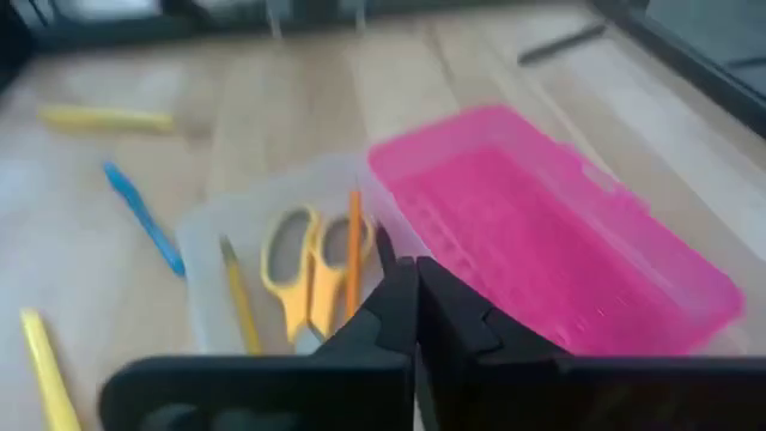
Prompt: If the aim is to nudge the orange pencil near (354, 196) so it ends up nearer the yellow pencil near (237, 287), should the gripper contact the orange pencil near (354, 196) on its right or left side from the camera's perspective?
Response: right

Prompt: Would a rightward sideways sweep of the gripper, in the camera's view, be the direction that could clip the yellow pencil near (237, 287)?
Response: no

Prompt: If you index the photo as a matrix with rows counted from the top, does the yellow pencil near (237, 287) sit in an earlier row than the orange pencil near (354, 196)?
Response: no

